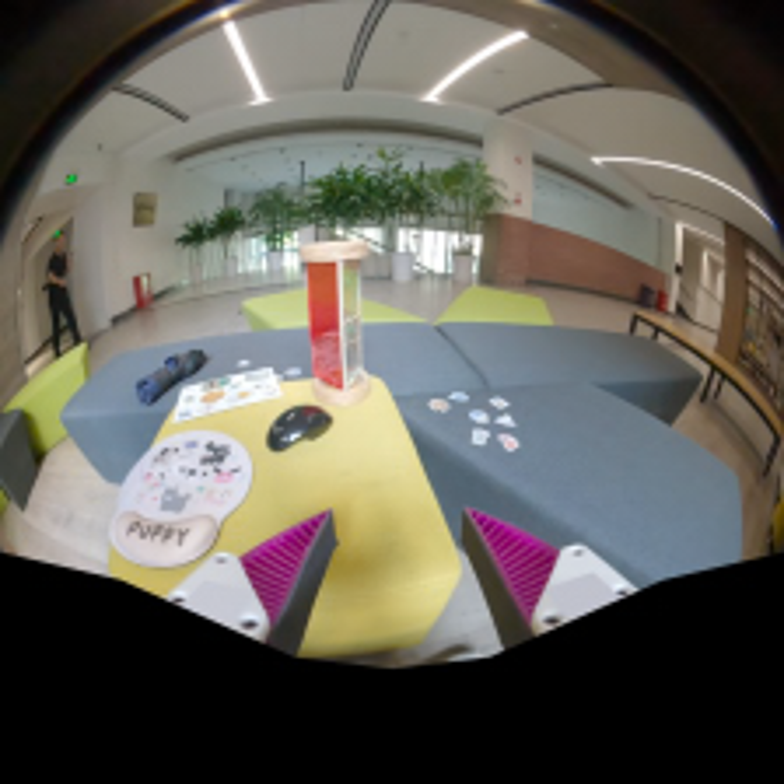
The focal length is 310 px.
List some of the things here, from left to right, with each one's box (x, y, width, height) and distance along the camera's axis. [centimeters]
1. sticker sheet: [108, 430, 144, 137]; 27.6 cm
2. dark blue folded umbrella: [136, 368, 39, 38]; 58.5 cm
3. sticker sheet: [172, 368, 112, 56]; 50.9 cm
4. green potted plant: [175, 217, 35, 67]; 466.2 cm
5. green potted plant: [210, 206, 35, 67]; 486.2 cm
6. green potted plant: [248, 186, 60, 84]; 501.5 cm
7. black computer mouse: [266, 406, 66, 46]; 40.8 cm
8. red display tower: [301, 242, 70, 164]; 38.6 cm
9. green potted plant: [371, 147, 70, 137]; 345.3 cm
10. green potted plant: [438, 158, 70, 126]; 353.7 cm
11. small sticker: [472, 427, 18, 17]; 49.8 cm

